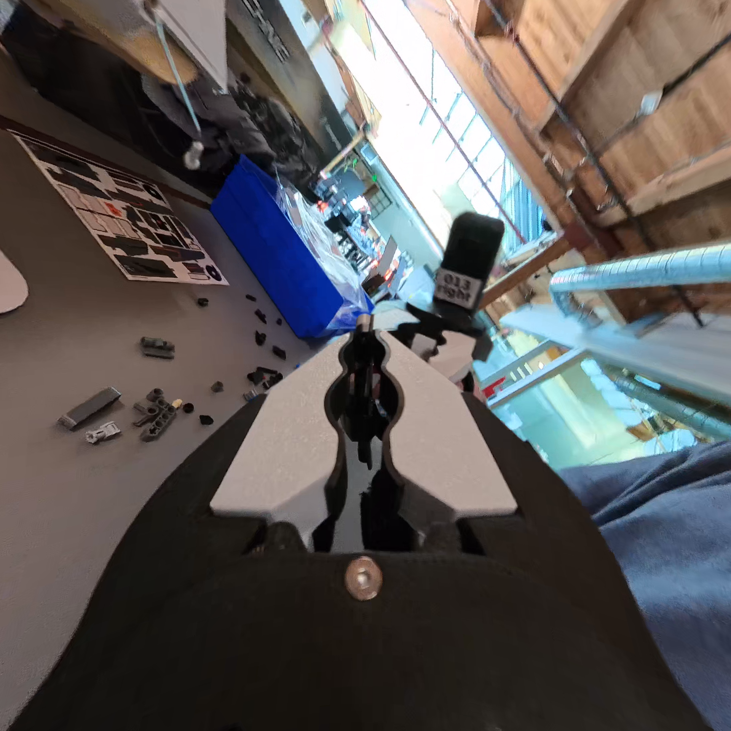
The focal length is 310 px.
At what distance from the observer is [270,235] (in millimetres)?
475

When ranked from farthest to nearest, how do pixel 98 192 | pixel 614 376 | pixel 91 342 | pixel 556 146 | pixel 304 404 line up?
pixel 614 376, pixel 556 146, pixel 98 192, pixel 91 342, pixel 304 404

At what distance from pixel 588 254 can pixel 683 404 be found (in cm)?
187.7

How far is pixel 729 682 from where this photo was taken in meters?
0.165

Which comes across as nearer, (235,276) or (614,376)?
(235,276)

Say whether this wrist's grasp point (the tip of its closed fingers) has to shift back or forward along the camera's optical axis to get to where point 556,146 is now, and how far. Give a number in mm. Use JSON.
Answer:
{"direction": "forward", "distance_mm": 3336}

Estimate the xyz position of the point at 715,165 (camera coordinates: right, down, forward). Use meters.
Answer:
(2.337, -1.334, 2.045)

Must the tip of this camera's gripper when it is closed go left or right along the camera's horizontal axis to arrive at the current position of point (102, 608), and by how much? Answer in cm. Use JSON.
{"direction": "left", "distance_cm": 4.2}

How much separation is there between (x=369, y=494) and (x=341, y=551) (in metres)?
0.127

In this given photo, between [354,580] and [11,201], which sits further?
[11,201]

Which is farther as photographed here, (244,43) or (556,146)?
(556,146)

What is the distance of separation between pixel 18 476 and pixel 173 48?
244 mm

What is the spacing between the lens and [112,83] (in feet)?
1.139

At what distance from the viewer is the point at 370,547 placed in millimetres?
213

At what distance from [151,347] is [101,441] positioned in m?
0.091

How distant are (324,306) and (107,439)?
326 millimetres

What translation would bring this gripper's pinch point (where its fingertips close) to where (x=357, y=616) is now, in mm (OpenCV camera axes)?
(-1, 52, -107)

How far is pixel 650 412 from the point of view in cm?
361.2

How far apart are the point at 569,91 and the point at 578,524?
4.210m

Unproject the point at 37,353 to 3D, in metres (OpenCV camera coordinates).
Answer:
(-0.196, -0.007, 0.183)

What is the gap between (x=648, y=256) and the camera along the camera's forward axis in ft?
7.841

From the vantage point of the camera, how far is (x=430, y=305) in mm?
284

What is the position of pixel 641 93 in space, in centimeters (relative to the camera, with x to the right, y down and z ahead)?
(223.8, -220.7, 248.5)

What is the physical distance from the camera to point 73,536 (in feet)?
0.492

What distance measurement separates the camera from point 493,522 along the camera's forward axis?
0.061 meters

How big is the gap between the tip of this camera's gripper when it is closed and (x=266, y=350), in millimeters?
278

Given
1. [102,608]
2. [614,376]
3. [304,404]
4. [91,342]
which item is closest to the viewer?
[102,608]
